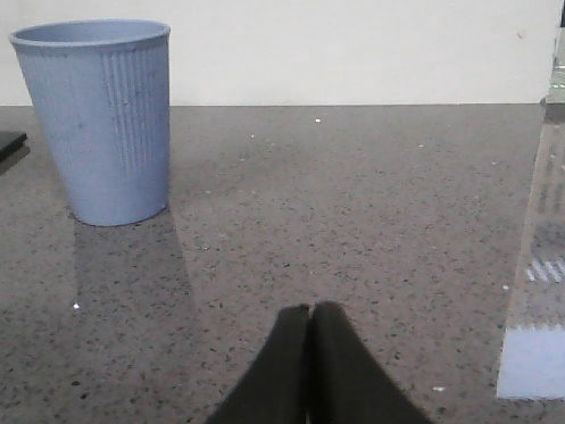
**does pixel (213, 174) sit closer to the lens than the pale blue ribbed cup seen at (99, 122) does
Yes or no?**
No

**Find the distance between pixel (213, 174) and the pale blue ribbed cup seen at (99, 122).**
Around 119 millimetres, point to point.

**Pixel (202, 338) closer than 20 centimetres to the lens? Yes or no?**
No

